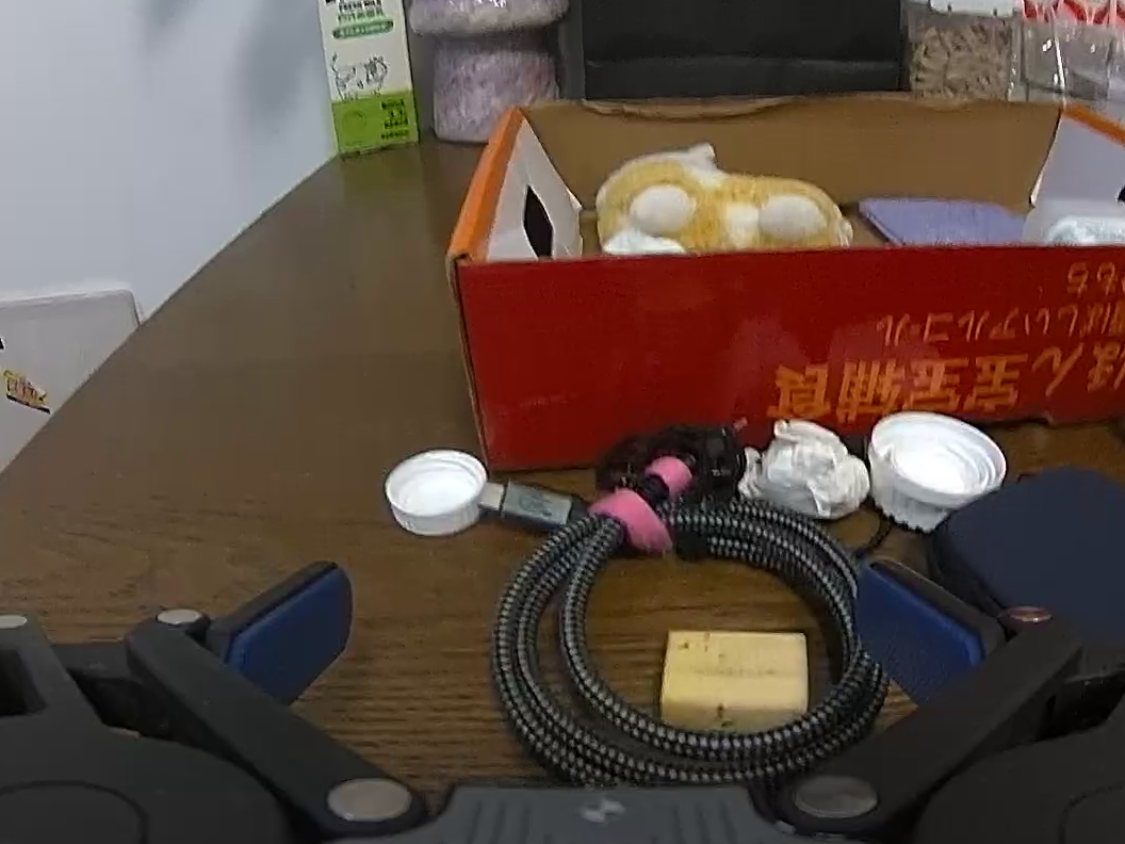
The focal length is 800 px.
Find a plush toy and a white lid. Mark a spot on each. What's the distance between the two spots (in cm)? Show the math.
Plush toy: pixel (662, 204), depth ≈ 30.6 cm
White lid: pixel (430, 492), depth ≈ 22.7 cm
Gap across the image ≈ 12.4 cm
Depth gap = 30.6 - 22.7 = 7.9 cm
Total distance = √(gap across the image² + depth gap²) = √(12.4² + 7.9²) = 14.7 cm
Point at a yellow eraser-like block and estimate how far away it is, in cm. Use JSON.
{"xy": [727, 680], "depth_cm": 16.1}
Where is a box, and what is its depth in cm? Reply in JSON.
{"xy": [585, 347], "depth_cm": 22.1}
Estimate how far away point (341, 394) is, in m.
0.297
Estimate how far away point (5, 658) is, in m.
0.072
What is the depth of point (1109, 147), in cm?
36.1
